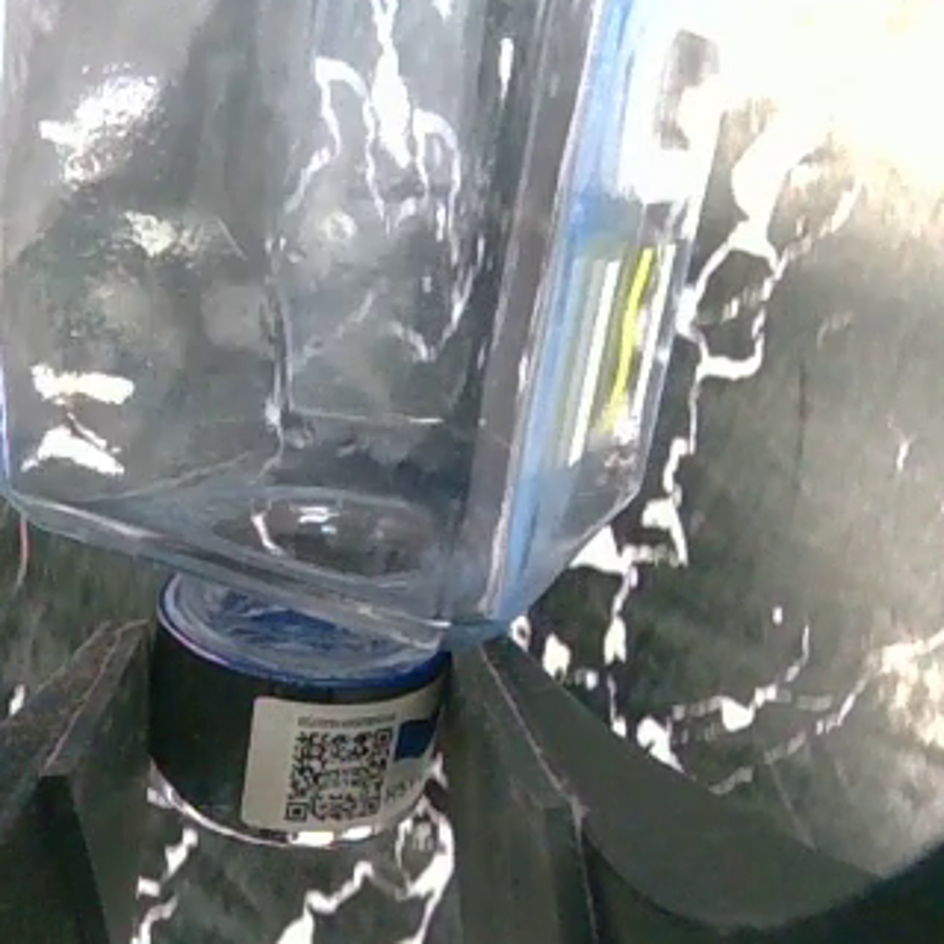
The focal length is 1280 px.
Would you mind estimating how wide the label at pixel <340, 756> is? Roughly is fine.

2cm.

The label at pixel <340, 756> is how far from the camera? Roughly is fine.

13cm.

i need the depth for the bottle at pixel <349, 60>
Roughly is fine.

11cm.

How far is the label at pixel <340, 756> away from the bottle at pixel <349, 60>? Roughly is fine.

7cm.

